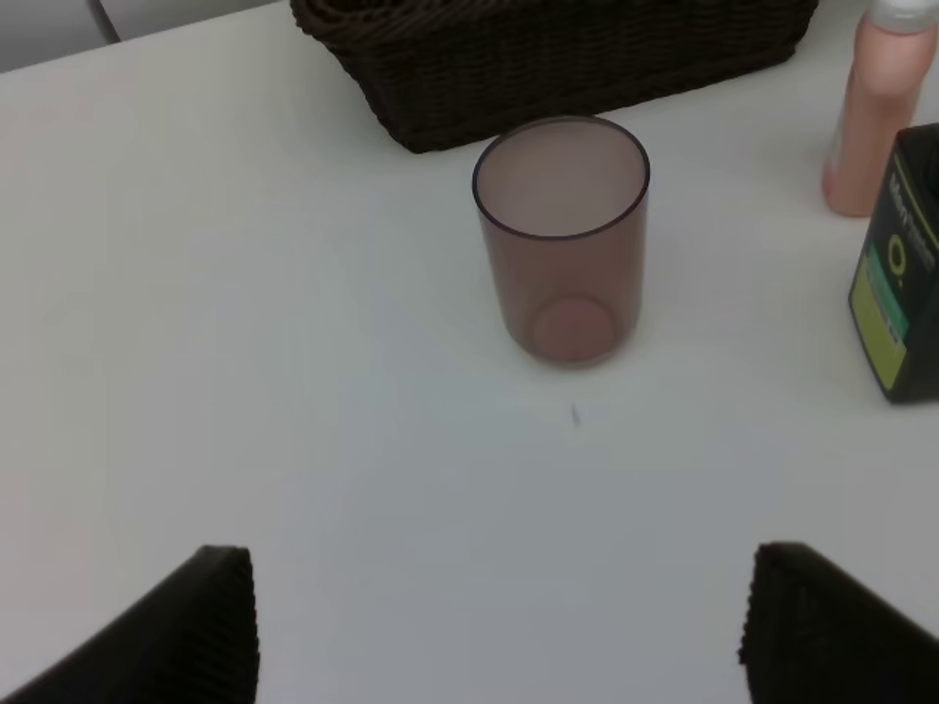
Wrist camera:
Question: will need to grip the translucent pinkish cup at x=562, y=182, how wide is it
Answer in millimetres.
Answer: 62 millimetres

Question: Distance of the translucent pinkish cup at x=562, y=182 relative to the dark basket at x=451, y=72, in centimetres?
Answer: 10.4 centimetres

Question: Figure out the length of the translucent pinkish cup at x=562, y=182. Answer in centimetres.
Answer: 10.3 centimetres

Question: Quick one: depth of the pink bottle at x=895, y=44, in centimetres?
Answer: 35.6 centimetres

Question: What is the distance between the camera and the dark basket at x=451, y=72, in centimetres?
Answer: 43.7 centimetres

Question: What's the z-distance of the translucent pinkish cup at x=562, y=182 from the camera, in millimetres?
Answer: 373 millimetres

